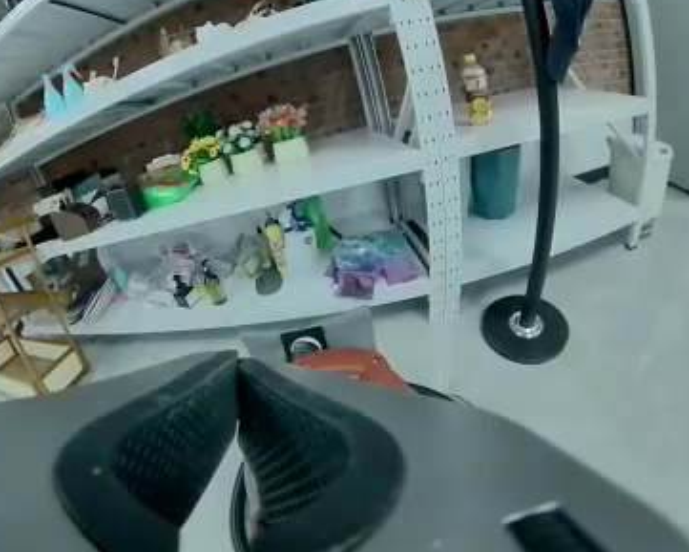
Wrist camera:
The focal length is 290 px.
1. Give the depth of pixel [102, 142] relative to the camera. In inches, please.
It's 42.9 in away.
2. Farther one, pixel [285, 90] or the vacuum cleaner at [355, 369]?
Pixel [285, 90] is the more distant one.
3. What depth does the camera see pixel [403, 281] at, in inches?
Looks like 40.6 in.
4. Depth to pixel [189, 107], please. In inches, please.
I'd say 43.3 in.
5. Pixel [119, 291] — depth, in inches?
46.9 in or so.
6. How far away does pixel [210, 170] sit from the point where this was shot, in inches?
The depth is 37.4 in.
